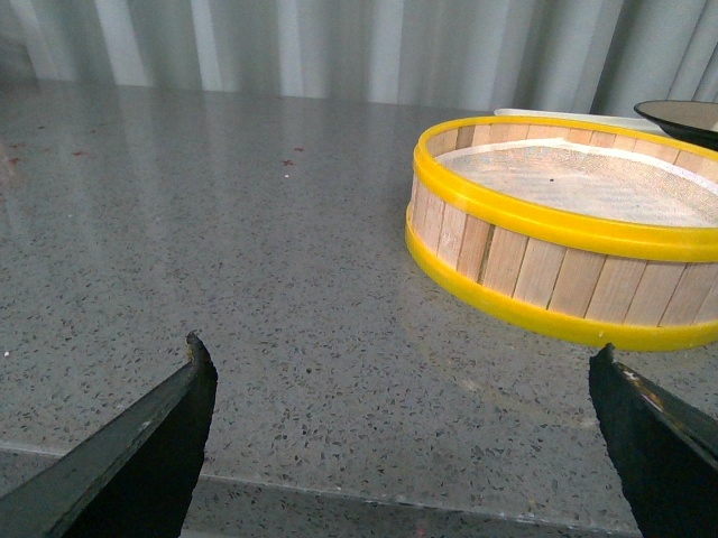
1. Out of the surface at 614,336 and the surface at 139,452, which is closer in?
The surface at 139,452
2. Out of the surface at 235,303 and the surface at 644,262, which is closer in?
The surface at 644,262
3. Out of the surface at 508,55 and the surface at 281,216, which is closer in?
The surface at 281,216
4. How far from the camera would you say the surface at 111,442 is?
0.070 m
5. I'm wondering how far the surface at 281,216 is from the surface at 508,55.
0.535 m
